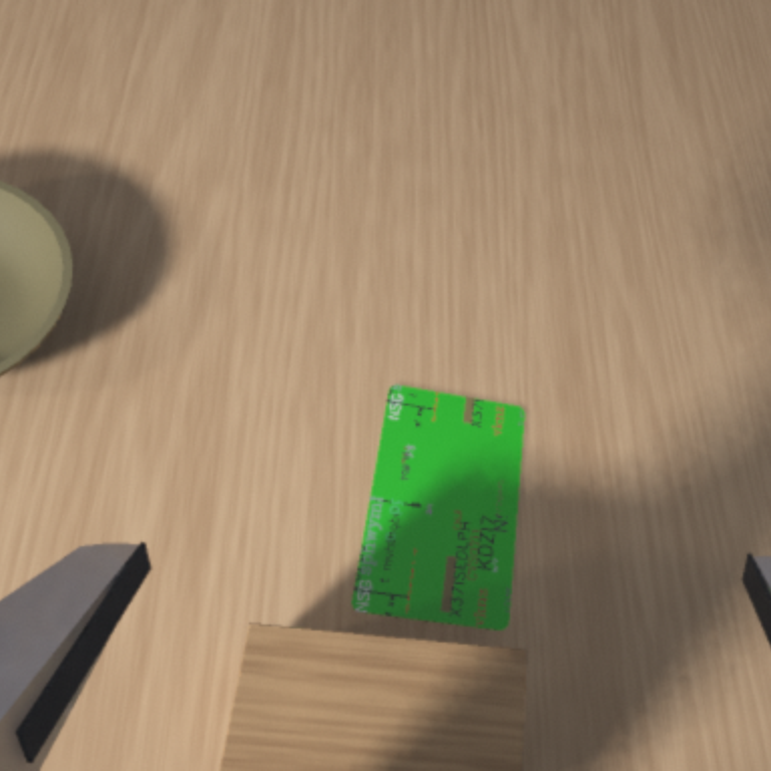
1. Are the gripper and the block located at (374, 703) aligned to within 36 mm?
no
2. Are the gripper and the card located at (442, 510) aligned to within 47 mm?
no
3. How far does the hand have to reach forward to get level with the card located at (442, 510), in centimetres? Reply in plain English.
To be level with the card located at (442, 510), the gripper must still advance 13.8 cm.
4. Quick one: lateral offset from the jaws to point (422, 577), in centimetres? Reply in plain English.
The horizontal offset in the image from the tool tip to point (422, 577) is 1.8 cm to the left.
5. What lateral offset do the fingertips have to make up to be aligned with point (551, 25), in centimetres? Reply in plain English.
The left/right gap between the gripper fingers and point (551, 25) measures 3.7 cm to the right.
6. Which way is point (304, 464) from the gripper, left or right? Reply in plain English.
Point (304, 464) lies to the gripper's left.
